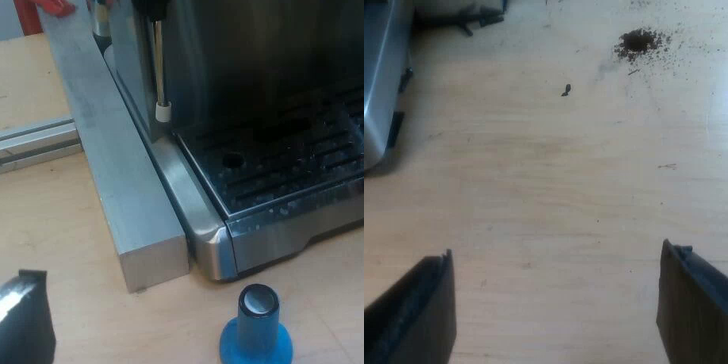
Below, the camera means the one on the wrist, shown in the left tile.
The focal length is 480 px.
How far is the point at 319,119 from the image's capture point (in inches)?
16.77

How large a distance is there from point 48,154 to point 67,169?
26 millimetres

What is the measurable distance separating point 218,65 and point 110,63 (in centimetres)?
17.6

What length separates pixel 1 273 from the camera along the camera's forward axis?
15.88 inches

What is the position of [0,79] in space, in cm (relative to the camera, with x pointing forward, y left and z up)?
(62.2, 22.9, 13.0)

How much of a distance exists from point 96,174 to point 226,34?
155 mm

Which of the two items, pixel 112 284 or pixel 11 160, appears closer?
pixel 112 284

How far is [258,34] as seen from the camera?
0.395 meters

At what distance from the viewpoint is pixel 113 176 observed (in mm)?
402

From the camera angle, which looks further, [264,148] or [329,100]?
[329,100]

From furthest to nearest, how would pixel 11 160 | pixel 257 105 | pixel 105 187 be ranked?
pixel 11 160
pixel 257 105
pixel 105 187

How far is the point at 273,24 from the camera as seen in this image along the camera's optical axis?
1.294 ft

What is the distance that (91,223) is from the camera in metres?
0.436

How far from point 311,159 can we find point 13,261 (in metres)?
0.263

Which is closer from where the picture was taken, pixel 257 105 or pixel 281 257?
pixel 281 257

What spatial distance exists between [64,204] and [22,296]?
360mm

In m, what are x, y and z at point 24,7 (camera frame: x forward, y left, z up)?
(0.682, 0.216, 0.241)

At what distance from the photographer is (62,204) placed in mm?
456

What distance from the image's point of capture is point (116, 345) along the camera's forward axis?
34.8 cm

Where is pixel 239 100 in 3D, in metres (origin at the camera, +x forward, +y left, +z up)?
(0.432, -0.052, 0.073)

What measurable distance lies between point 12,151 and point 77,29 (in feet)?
0.645

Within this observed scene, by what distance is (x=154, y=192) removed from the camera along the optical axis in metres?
0.385

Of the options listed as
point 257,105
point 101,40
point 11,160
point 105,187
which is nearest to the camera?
point 105,187
